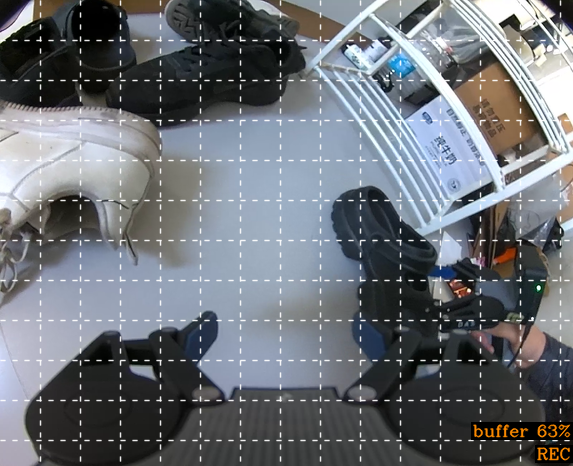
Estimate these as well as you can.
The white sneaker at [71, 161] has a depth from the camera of 13.5cm.
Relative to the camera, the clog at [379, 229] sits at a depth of 32.7cm.
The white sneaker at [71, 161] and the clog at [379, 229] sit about 33.4cm from each other.
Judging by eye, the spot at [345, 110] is 51.7cm from the camera.
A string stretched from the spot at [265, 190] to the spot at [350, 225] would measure 11.8cm.
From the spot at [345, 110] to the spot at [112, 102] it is 46.5cm.
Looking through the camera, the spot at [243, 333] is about 26.3cm away.
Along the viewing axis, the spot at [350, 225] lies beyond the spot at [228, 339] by 8.9cm.
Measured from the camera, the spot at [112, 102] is 21.9cm away.
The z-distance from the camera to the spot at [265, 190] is 33.1cm.
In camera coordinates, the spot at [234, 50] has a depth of 24.5cm.
